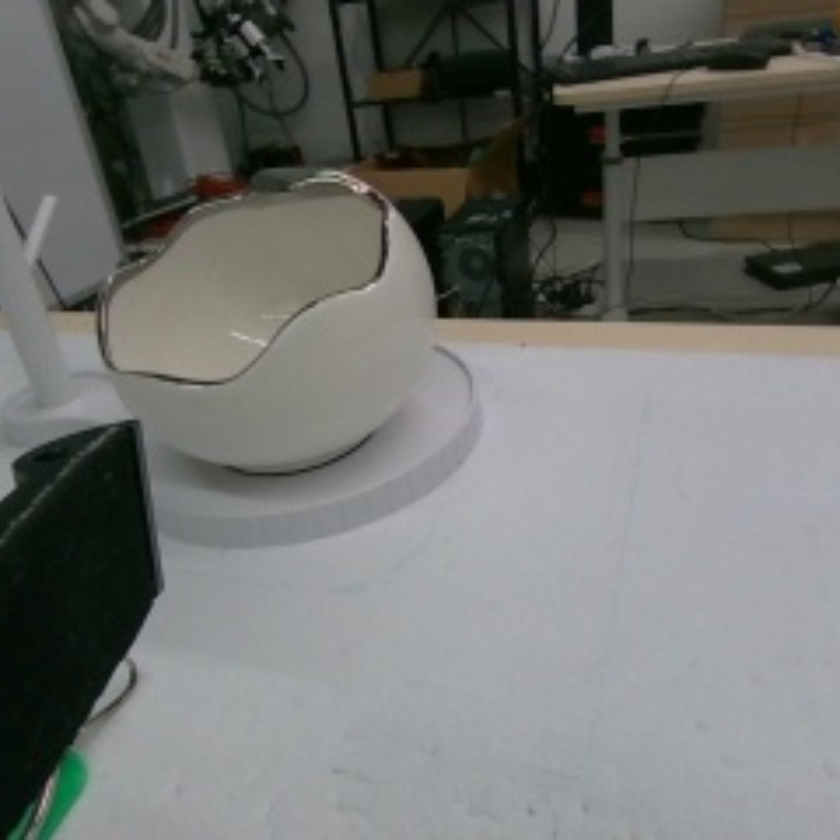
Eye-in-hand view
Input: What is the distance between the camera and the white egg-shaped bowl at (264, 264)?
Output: ~34.9 centimetres
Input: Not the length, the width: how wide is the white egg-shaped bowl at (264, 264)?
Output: ~12.2 centimetres
